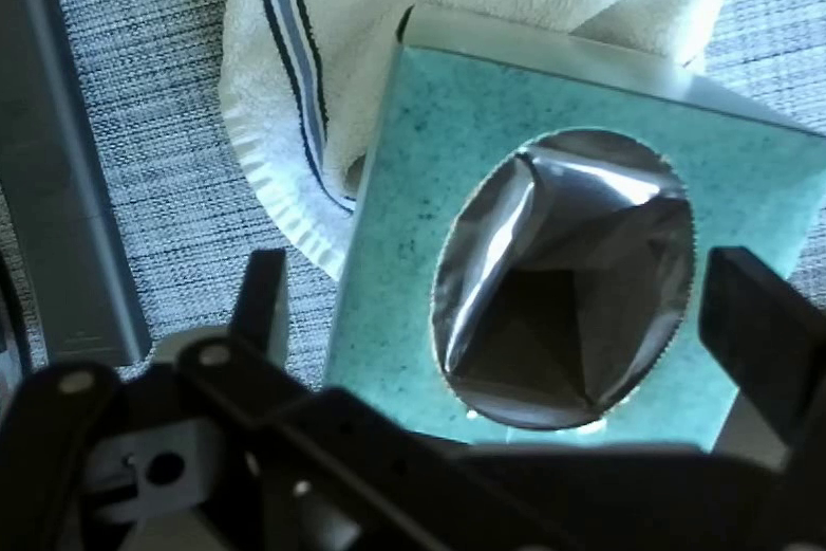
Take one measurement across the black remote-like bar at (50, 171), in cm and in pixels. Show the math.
Real span: about 4.5 cm
Edges: (1, 188), (99, 155)
Span in pixels = sqrt((99 - 1)^2 + (188 - 155)^2) = 103 px
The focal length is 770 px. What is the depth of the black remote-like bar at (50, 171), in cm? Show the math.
Distance = focal length * real span / span in pixels = 770 * 4.5 / 103 = 33.6 cm
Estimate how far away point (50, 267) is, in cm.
35.1
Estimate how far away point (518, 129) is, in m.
0.19
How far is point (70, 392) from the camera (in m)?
0.10
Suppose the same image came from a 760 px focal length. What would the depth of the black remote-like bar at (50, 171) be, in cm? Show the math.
Distance = focal length * real span / span in pixels = 760 * 4.5 / 103 = 33.2 cm
